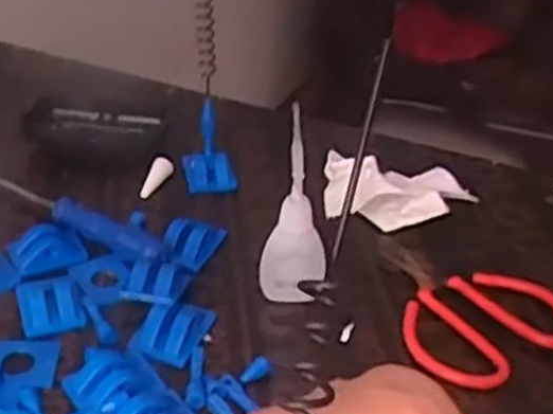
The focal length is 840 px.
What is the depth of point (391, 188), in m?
0.528
